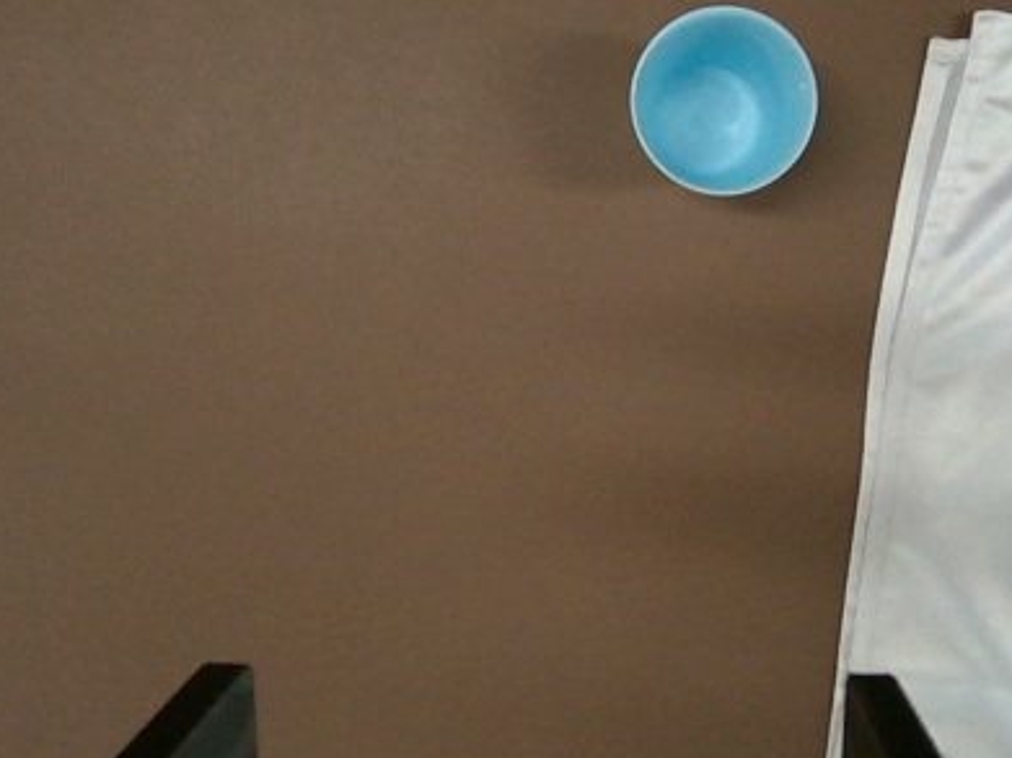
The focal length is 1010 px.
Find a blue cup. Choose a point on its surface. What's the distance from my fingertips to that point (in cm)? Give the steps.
Where the fingertips would meet: pixel (550, 718), depth ≈ 16.4 cm
Blue cup: pixel (726, 97), depth ≈ 48.8 cm
Ahead = object depth - fingertip depth = 48.8 - 16.4 = 32.4 cm
Right of the fingertips ≈ 6.5 cm
Down from the fingertips ≈ -18.0 cm
Distance = √(ahead² + right² + down²) = √(32.4² + 6.5² + (-18.0)²) = 37.6 cm
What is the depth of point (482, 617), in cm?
52.2
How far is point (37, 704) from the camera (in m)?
0.526
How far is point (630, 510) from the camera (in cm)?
51.6
